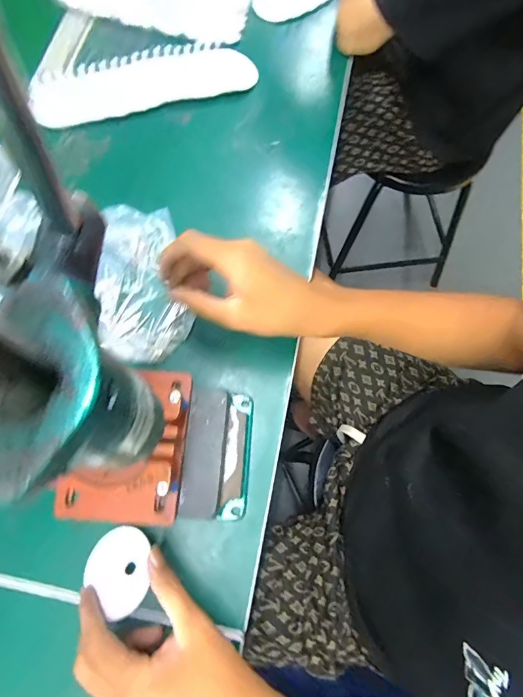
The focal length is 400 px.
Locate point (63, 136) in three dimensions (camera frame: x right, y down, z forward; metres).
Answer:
(-0.234, -0.250, 0.475)

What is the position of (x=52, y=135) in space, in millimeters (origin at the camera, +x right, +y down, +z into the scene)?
(-248, -252, 477)

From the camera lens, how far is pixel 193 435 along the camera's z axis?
1.036 ft

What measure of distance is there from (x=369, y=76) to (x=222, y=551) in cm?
80.7

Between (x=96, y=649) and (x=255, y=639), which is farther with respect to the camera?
(x=255, y=639)

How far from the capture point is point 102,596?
316 mm

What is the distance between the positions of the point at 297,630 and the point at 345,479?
18.0 cm

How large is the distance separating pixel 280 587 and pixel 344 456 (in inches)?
7.07

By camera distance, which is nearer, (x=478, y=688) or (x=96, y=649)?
(x=478, y=688)

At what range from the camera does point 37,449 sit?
0.369 ft

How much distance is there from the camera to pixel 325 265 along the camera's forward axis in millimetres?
1078

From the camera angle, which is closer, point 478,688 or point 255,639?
point 478,688

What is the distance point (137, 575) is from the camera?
0.320 meters

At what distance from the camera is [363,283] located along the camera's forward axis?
1.237 meters

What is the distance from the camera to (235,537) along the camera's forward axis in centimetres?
35.7

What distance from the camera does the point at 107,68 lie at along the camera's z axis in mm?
474

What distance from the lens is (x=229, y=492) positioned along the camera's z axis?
1.110 feet

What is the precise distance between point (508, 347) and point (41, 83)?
0.579 m

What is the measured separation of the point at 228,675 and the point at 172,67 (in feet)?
2.002

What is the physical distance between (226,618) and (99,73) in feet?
1.936

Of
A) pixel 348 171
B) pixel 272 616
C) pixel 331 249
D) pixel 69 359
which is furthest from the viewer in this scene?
pixel 331 249

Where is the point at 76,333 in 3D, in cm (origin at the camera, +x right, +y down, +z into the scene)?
(-5.7, -0.5, 12.4)

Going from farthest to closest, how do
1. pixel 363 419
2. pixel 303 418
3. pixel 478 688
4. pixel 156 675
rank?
pixel 303 418, pixel 363 419, pixel 156 675, pixel 478 688
